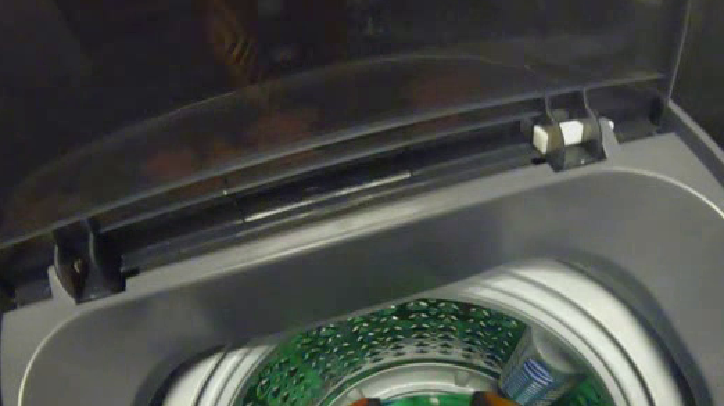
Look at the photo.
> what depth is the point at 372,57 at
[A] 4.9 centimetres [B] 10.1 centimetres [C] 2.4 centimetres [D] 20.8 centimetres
D
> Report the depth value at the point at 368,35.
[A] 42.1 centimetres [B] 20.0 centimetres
B
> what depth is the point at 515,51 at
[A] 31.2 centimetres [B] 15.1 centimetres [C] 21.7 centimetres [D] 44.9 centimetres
C
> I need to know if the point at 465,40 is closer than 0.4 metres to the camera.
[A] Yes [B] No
A
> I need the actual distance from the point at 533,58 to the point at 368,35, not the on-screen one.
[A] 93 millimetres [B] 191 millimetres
A
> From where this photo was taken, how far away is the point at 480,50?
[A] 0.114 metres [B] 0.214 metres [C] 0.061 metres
B
